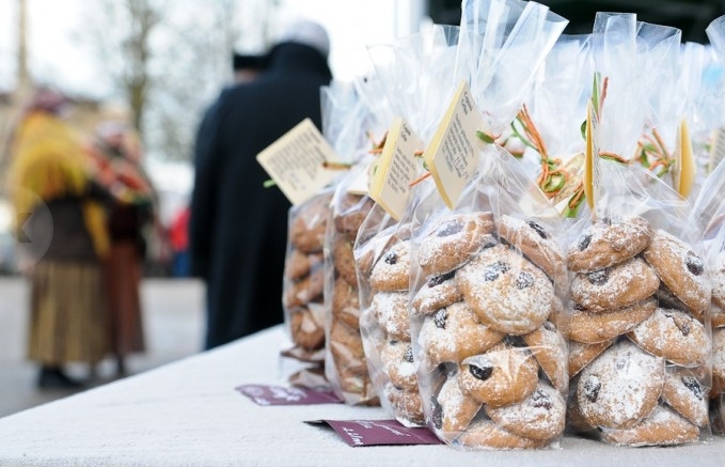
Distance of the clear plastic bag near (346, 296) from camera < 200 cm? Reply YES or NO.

YES

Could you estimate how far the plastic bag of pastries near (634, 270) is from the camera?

92.8 cm

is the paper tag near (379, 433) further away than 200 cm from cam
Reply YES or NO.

NO

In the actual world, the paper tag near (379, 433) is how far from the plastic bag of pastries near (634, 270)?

20.2 cm

